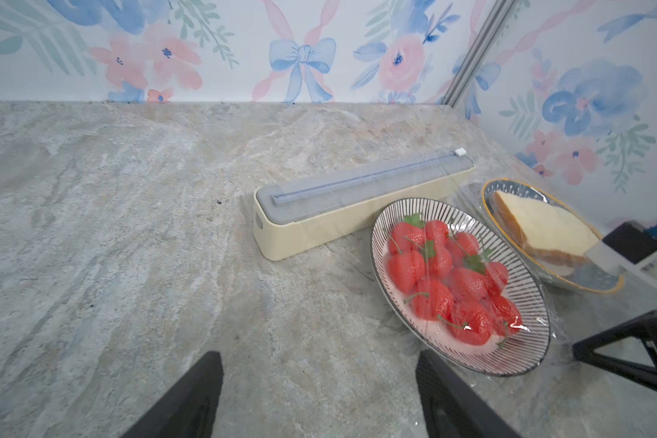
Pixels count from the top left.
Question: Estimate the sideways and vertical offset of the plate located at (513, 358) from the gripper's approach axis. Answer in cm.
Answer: 17.8 centimeters right, 12.7 centimeters down

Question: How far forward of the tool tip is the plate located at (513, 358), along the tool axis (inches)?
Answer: Around 3.5 inches

